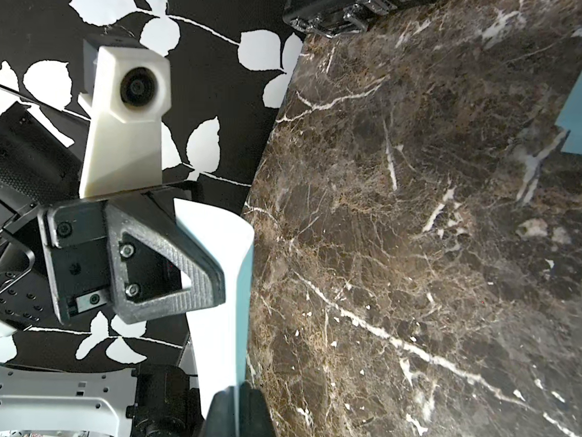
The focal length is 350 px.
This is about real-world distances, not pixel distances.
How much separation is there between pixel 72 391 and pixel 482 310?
17.42 inches

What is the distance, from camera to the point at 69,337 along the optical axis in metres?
0.692

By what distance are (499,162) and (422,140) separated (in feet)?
0.255

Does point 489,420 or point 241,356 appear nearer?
point 241,356

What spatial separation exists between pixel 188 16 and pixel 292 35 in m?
0.205

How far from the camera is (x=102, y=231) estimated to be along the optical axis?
0.567ft

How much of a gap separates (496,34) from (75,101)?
1.988ft

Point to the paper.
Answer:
(218,315)

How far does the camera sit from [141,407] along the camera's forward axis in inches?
16.63

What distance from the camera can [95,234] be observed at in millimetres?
171

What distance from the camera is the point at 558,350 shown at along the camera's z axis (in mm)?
223

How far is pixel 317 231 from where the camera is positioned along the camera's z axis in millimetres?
447

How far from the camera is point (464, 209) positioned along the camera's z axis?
0.291 meters

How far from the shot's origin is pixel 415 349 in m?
0.294

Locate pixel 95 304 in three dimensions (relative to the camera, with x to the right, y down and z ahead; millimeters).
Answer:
(-109, 45, 179)

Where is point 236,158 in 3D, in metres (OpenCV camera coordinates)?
(-0.117, -0.117, 0.708)

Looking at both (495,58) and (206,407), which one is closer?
(206,407)

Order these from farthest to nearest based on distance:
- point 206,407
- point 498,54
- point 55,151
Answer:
point 498,54 > point 55,151 > point 206,407
